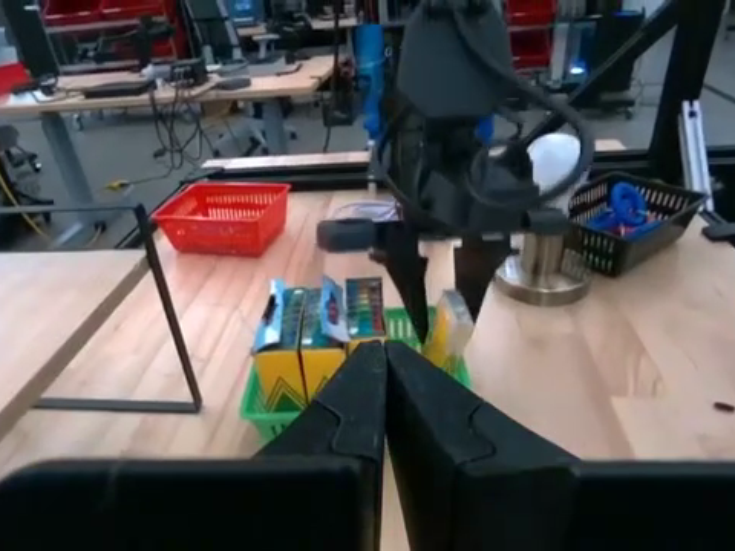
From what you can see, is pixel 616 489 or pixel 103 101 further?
pixel 103 101

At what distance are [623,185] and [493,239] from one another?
0.281 meters

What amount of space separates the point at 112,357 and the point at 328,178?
1.453 feet

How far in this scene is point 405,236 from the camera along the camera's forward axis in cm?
35.2

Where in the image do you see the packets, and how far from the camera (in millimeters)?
[322, 312], 323 millimeters

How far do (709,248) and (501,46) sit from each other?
0.437m

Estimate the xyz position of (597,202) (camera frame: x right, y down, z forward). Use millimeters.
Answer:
(281, -89, 621)

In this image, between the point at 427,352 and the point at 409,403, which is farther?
the point at 427,352

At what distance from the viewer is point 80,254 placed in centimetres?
33.8

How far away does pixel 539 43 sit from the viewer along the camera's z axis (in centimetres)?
402.1

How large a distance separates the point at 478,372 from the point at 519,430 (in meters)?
0.369

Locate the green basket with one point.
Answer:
(254, 409)

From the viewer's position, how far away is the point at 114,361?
46.5 centimetres

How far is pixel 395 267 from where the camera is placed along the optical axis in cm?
35.7

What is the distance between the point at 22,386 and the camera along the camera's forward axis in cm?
22.5

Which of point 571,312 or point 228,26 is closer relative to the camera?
point 571,312

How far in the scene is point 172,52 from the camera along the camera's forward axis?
311.7 centimetres

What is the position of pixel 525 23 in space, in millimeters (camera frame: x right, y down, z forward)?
(1224, -1956, 3919)

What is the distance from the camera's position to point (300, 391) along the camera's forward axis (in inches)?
12.55
